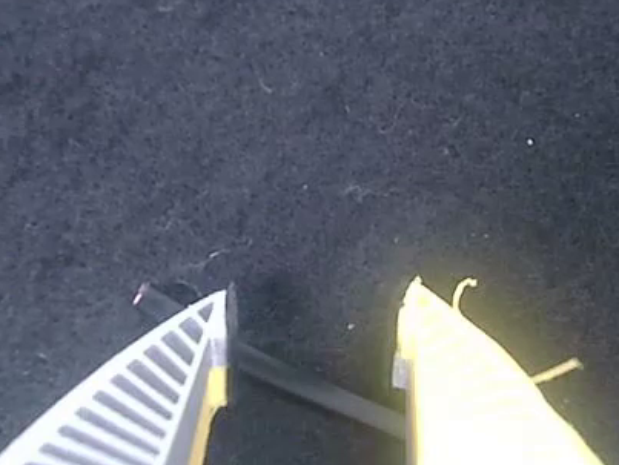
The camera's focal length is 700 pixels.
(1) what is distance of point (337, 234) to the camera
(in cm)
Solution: 13.2 centimetres
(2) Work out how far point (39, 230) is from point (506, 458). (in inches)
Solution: 3.4 inches
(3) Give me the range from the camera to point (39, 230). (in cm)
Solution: 12.5 centimetres
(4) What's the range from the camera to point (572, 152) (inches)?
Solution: 5.4 inches
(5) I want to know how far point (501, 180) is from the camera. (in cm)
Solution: 13.6 centimetres
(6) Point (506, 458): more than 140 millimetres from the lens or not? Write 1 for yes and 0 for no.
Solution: 0
